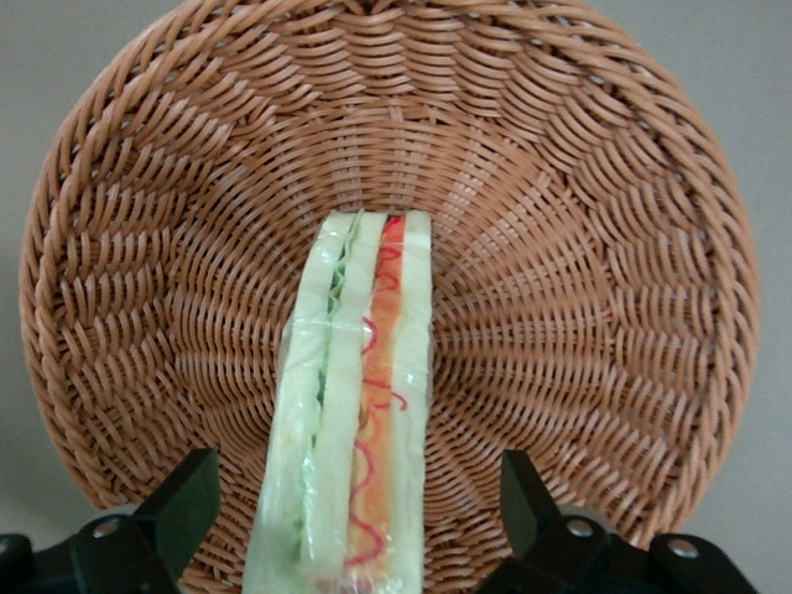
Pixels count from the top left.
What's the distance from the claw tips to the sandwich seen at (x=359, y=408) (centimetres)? Approximately 2.1 centimetres.
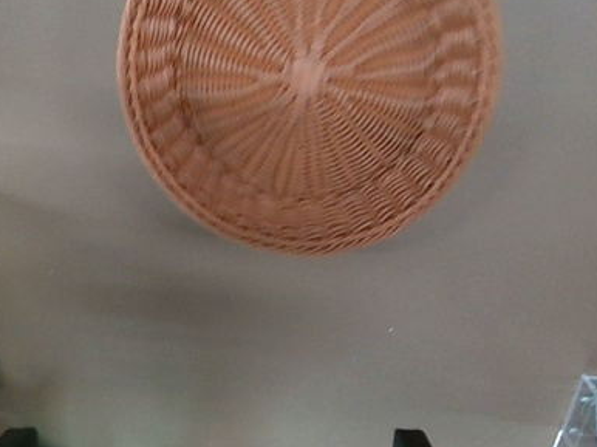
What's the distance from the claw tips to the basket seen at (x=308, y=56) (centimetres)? Approximately 39.5 centimetres.
